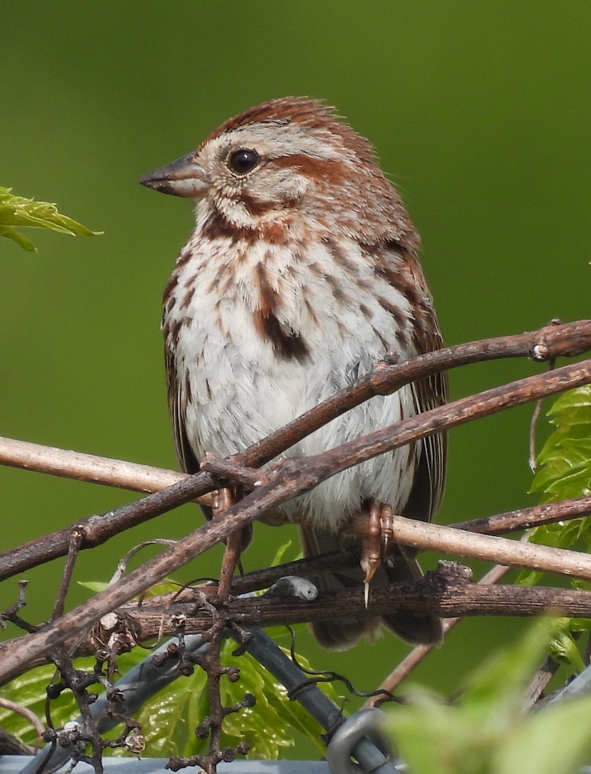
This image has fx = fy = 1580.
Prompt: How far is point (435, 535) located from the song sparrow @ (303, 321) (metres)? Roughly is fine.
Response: 0.09

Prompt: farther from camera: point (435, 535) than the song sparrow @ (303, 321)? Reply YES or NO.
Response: NO

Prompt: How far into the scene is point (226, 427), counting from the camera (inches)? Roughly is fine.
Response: 13

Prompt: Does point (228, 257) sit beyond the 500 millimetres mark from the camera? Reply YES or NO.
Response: NO

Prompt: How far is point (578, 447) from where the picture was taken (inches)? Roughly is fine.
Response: 11

